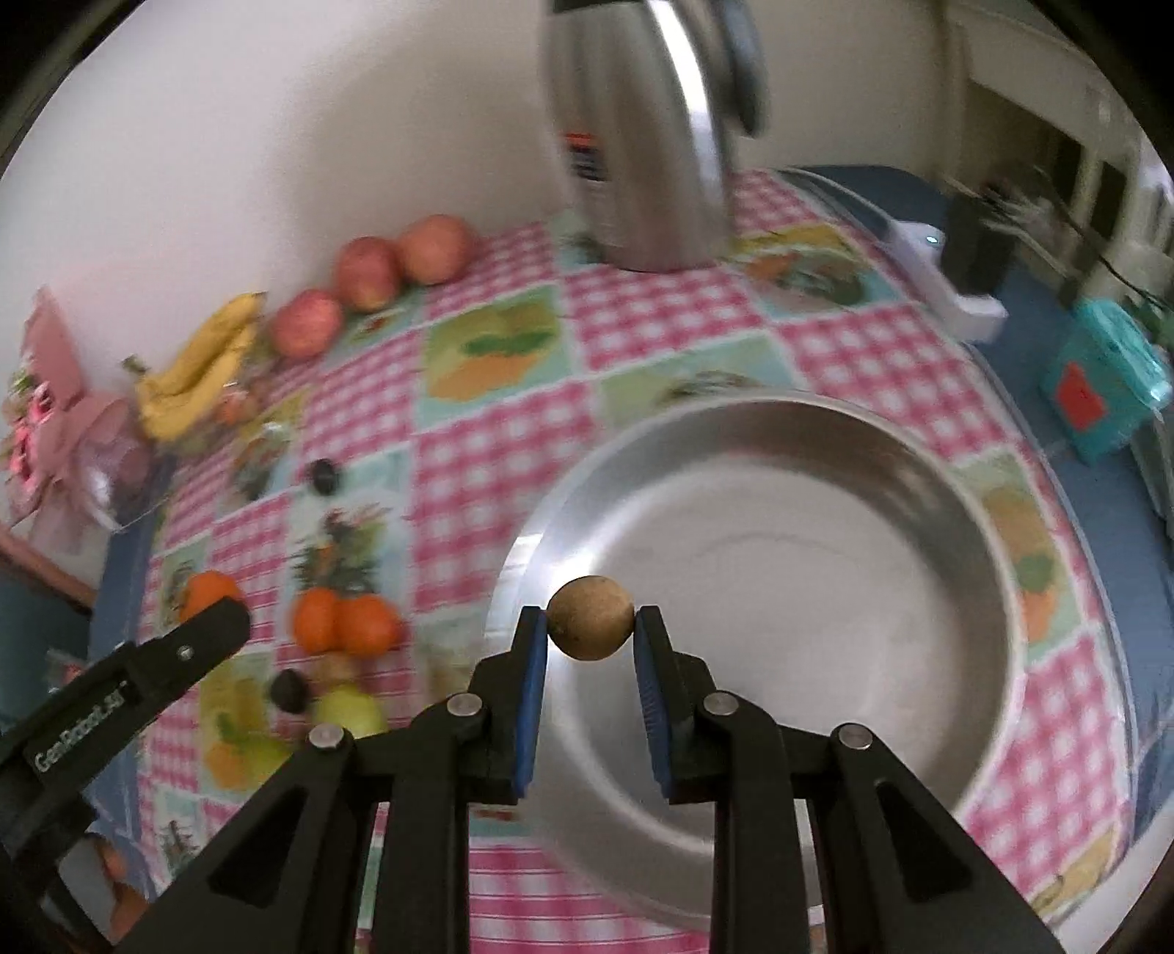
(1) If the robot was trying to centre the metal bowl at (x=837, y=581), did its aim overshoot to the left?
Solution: Yes.
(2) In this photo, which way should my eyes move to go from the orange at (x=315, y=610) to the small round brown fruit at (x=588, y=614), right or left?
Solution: Right.
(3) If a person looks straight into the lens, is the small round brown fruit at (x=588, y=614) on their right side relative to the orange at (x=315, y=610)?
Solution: No.
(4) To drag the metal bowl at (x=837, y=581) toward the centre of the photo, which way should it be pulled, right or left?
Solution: Left.
